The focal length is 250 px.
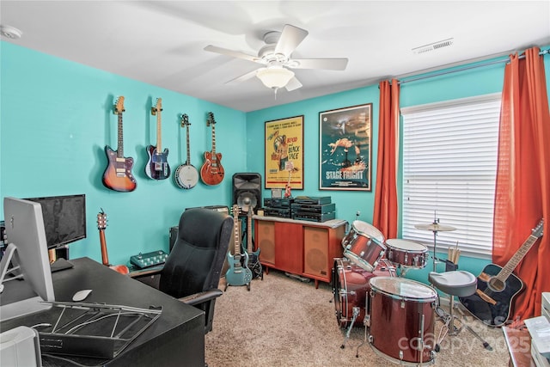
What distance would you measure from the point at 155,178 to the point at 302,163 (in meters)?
1.96

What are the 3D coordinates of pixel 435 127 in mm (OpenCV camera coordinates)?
(1696, -591, 2656)

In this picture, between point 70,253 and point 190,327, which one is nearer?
point 190,327

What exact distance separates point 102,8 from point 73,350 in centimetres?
198

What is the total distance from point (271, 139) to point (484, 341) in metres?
3.22

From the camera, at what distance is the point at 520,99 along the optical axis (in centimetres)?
219

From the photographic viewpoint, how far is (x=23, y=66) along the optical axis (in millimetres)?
2150

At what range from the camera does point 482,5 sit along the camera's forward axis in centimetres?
164

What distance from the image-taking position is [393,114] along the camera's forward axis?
278 centimetres

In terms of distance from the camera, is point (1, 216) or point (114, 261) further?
point (114, 261)

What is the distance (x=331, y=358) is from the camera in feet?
5.98

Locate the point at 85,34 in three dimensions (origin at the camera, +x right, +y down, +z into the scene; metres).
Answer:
(-1.49, -1.17, 1.98)

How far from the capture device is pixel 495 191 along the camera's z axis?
90.2 inches

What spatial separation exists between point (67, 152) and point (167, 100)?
1.24 m

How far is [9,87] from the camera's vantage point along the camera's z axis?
2.08 meters

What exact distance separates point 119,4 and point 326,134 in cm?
248

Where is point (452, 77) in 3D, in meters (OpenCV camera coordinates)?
(1.80, -1.07, 2.54)

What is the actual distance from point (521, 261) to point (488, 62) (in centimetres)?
180

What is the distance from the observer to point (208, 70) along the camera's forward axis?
2.63 m

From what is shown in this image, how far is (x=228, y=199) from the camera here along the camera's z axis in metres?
4.02

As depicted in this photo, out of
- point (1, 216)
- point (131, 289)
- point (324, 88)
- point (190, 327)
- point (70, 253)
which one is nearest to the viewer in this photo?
point (190, 327)

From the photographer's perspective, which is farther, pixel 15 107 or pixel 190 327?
pixel 15 107

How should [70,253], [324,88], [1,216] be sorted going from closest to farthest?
[1,216] → [70,253] → [324,88]
